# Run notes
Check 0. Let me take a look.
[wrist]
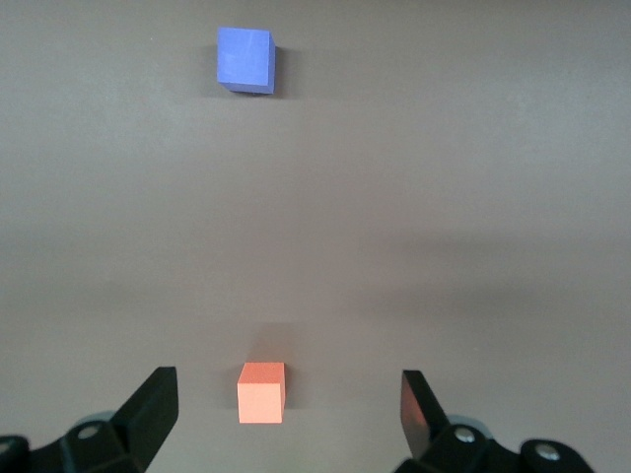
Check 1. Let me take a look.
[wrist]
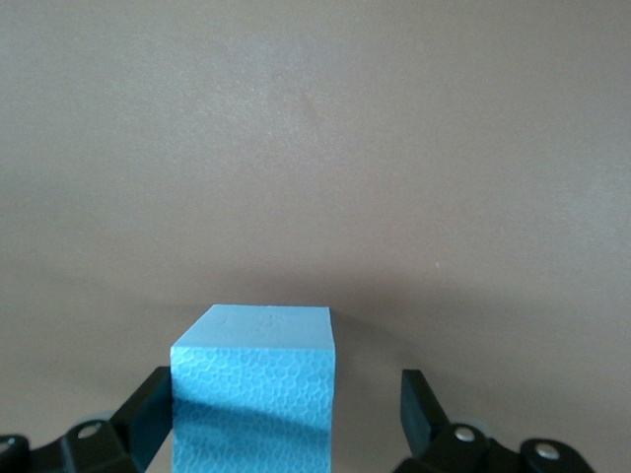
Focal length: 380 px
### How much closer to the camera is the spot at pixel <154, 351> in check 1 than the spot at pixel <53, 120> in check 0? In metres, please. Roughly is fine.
0.31 m.

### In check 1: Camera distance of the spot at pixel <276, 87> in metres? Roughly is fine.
0.19 m.

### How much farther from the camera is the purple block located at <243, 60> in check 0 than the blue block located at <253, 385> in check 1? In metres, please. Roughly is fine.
0.30 m.

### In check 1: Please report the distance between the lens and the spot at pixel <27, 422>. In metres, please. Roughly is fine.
0.20 m.

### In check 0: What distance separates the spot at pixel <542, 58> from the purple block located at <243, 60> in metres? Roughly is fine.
0.39 m.

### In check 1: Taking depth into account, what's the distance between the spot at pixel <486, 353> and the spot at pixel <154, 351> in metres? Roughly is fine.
0.17 m.

